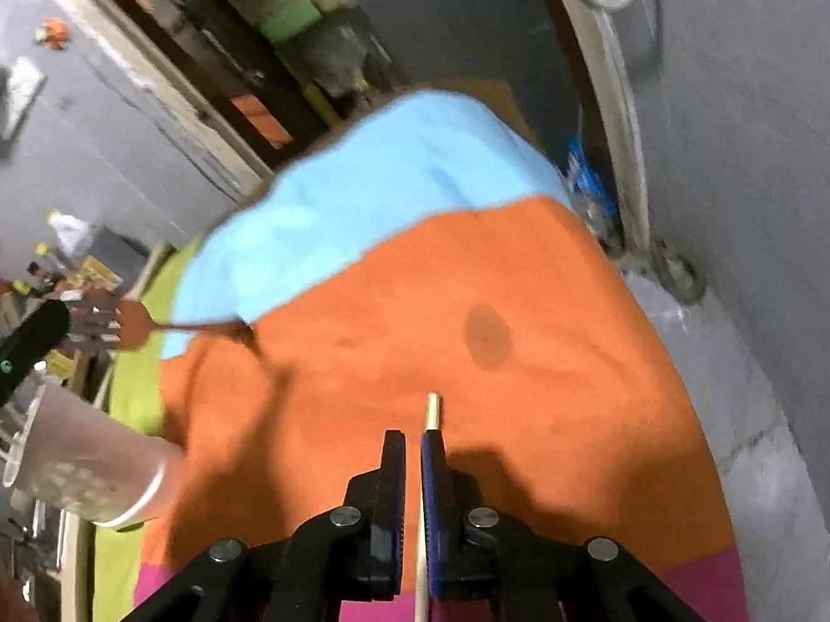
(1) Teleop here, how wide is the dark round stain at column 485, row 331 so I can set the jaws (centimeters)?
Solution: roughly 1.9 cm
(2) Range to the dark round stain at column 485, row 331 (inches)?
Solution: roughly 6.5 in
